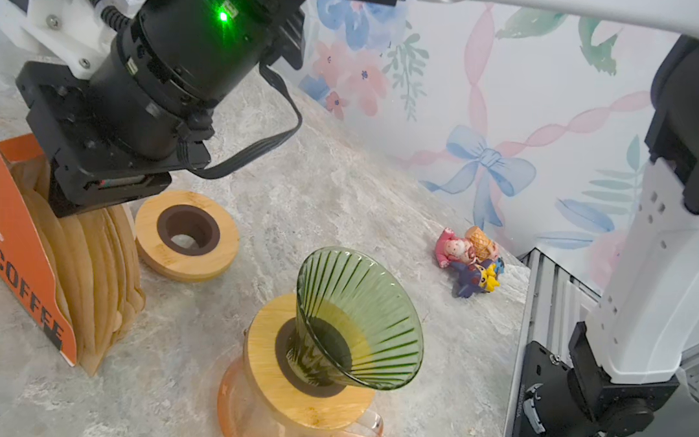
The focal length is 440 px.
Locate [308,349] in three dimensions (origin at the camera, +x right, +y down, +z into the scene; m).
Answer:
(-0.028, 0.081, 0.277)

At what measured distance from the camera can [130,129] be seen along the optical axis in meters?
0.234

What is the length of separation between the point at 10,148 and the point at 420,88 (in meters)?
0.579

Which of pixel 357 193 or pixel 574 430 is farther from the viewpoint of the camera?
pixel 357 193

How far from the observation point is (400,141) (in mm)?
779

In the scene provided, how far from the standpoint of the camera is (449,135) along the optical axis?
2.430 feet

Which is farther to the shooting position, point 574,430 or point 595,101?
point 595,101

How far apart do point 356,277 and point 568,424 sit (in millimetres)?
318

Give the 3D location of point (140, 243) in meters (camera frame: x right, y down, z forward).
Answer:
(-0.193, 0.022, 0.384)

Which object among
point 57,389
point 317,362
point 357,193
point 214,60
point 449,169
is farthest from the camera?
point 449,169

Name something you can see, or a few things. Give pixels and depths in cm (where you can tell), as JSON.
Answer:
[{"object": "coffee filters", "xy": [100, 273], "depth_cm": 30.4}, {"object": "flat wooden ring", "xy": [187, 234]}, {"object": "orange card holder", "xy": [24, 260], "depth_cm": 29.3}]

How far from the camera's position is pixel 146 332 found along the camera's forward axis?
0.360 m

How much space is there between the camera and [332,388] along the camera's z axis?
0.974 ft

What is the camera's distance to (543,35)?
2.063 feet

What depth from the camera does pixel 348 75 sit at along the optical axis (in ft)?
2.512

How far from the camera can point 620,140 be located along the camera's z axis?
2.122ft

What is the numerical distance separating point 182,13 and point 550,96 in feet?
1.910

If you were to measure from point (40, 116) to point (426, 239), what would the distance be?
505 mm
